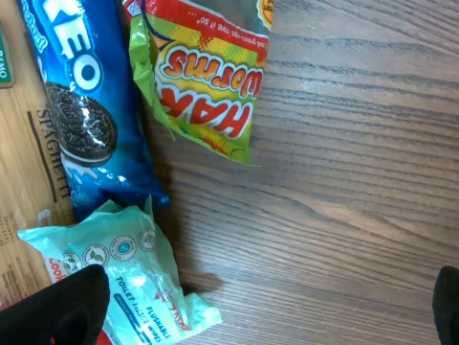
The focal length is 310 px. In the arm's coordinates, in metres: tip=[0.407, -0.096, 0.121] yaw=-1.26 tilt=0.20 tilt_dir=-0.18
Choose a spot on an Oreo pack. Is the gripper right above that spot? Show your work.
Oreo pack: at (73, 27)
Where the gripper would land: (249, 170)
Error right in the picture ≈ -0.088 m
Error up in the picture ≈ 0.085 m
Picture right, in the arm's axes = (cos(yaw), sin(yaw)) = (cos(-1.26), sin(-1.26)) = (0.306, -0.952)
Picture up, in the arm's axes = (-sin(yaw), cos(yaw)) = (0.952, 0.306)
Move = error right × picture right + error up × picture up = -0.088 × (0.306, -0.952) + 0.085 × (0.952, 0.306) = (0.054, 0.110) m
New position = tip + move = (0.407, -0.096) + (0.054, 0.110) = (0.461, 0.014) m
Distance to move = √(0.054² + 0.110²) = 0.123 m
Lined up (within 0.02 m)? 0.123 ≥ 0.02, so no
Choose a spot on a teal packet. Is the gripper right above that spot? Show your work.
Teal packet: at (118, 240)
Where the gripper would land: (249, 170)
Error right in the picture ≈ -0.076 m
Error up in the picture ≈ -0.028 m
Picture right, in the arm's axes = (cos(yaw), sin(yaw)) = (cos(-1.26), sin(-1.26)) = (0.306, -0.952)
Picture up, in the arm's axes = (-sin(yaw), cos(yaw)) = (0.952, 0.306)
Move = error right × picture right + error up × picture up = -0.076 × (0.306, -0.952) + (-0.028) × (0.952, 0.306) = (-0.050, 0.064) m
New position = tip + move = (0.407, -0.096) + (-0.050, 0.064) = (0.357, -0.032) m
Distance to move = √((-0.050)² + 0.064²) = 0.081 m
Lined up (within 0.02 m)? 0.081 ≥ 0.02, so no
